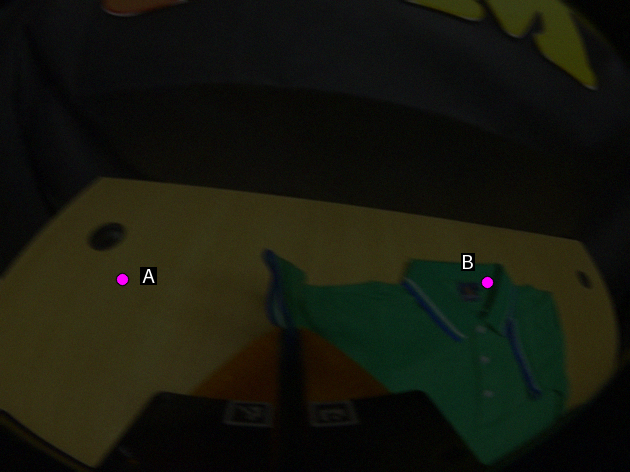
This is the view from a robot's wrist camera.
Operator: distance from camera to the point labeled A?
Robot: Around 21.8 centimeters.
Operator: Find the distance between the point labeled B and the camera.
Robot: It's roughly 27.6 centimeters from the lens.
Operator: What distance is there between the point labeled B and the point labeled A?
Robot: It comes to 42.4 centimeters.
